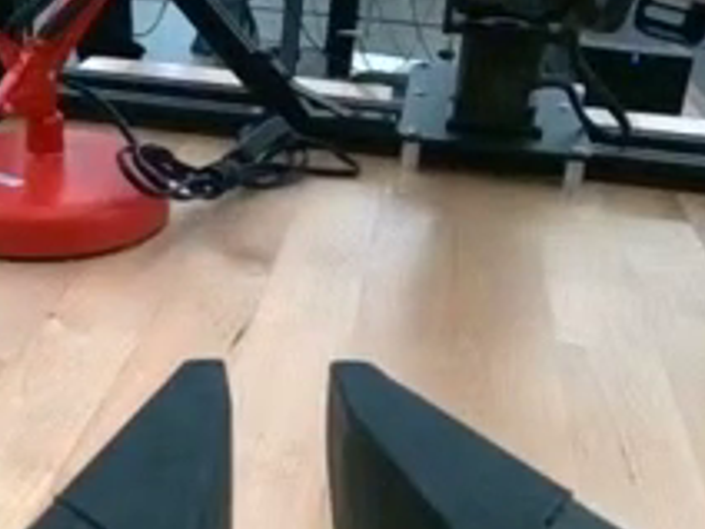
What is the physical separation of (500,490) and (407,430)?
0.01m

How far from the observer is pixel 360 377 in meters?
0.10

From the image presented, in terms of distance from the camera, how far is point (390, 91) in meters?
0.86

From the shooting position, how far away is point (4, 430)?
1.355 ft

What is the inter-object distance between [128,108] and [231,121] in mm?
79

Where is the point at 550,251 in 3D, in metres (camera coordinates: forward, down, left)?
(0.671, -0.009, -0.115)

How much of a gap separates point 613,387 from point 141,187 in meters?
0.26

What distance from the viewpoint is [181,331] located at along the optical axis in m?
0.51

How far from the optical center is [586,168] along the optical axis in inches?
31.27

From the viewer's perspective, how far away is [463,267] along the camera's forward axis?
2.078ft

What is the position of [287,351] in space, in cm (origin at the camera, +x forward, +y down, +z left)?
(50.9, 4.0, 3.2)

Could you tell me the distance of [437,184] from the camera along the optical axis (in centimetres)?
76.3

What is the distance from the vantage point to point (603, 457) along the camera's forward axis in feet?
1.51

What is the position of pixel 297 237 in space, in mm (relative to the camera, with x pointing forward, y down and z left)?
(641, -16, 34)

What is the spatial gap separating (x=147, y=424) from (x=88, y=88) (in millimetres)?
756

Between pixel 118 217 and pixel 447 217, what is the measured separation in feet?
0.71

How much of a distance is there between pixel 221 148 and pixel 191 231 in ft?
0.52

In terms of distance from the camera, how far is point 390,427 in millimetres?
89
